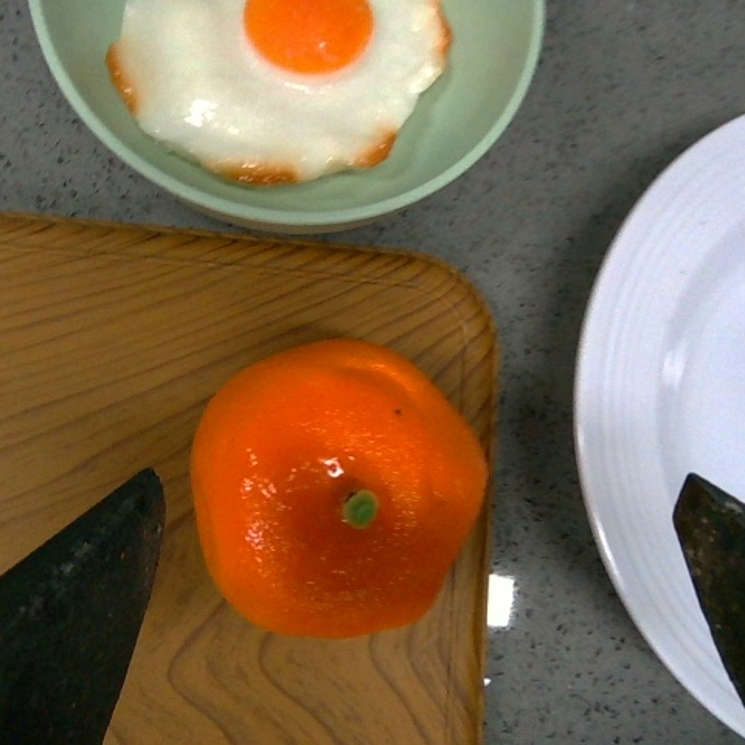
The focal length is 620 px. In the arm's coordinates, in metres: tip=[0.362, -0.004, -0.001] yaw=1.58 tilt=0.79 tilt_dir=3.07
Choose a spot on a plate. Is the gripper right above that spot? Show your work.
Plate: pixel (730, 342)
Spot straight below the gripper: (389, 507)
Gap right in the picture ≈ 0.134 m
Gap up in the picture ≈ 0.066 m
Picture right, in the arm's axes = (cos(yaw), sin(yaw)) = (cos(1.58), sin(1.58)) = (-0.009, 1.000)
Picture up, in the arm's axes = (-sin(yaw), cos(yaw)) = (-1.000, -0.009)
Move = gap right × picture right + gap up × picture up = 0.134 × (-0.009, 1.000) + 0.066 × (-1.000, -0.009) = (-0.067, 0.133) m
Goal = tip + move = (0.362, -0.004) + (-0.067, 0.133) = (0.295, 0.129) m
Length of the move = √((-0.067)² + 0.133²) = 0.149 m
Lined up (within 0.02 m)? 0.149 ≥ 0.02, so no
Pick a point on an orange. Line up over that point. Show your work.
Orange: pixel (340, 483)
Spot straight below the gripper: (389, 507)
Gap right in the picture ≈ -0.010 m
Gap up in the picture ≈ 0.005 m
Picture right, in the arm's axes = (cos(yaw), sin(yaw)) = (cos(1.58), sin(1.58)) = (-0.009, 1.000)
Picture up, in the arm's axes = (-sin(yaw), cos(yaw)) = (-1.000, -0.009)
Move = gap right × picture right + gap up × picture up = -0.010 × (-0.009, 1.000) + 0.005 × (-1.000, -0.009) = (-0.005, -0.010) m
Goal = tip + move = (0.362, -0.004) + (-0.005, -0.010) = (0.357, -0.014) m
Length of the move = √((-0.005)² + (-0.010)²) = 0.011 m
Lined up before the move (within 0.02 m)? 0.011 < 0.02, so yes
